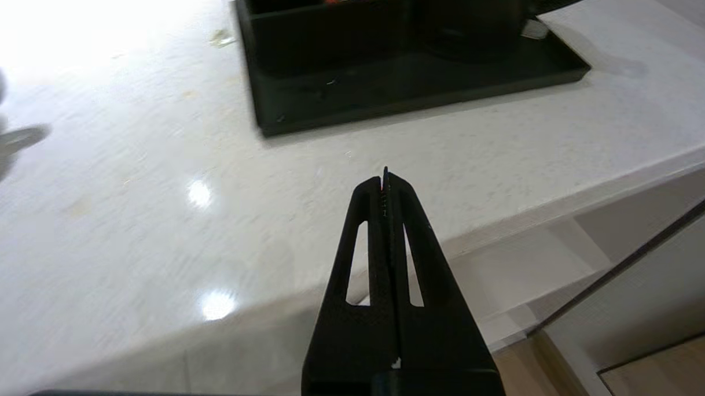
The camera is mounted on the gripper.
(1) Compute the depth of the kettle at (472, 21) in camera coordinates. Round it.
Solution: 15 inches
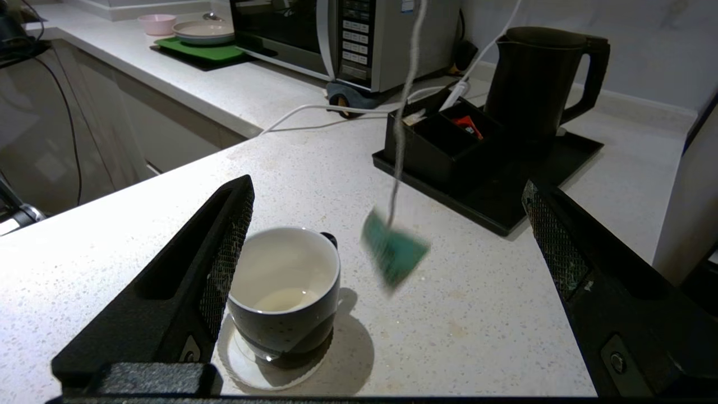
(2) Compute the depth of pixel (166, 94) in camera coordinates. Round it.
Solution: 36 inches
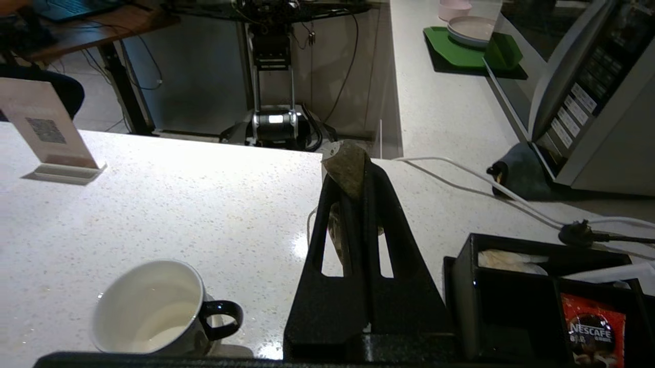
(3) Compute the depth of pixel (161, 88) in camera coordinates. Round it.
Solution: 67 inches
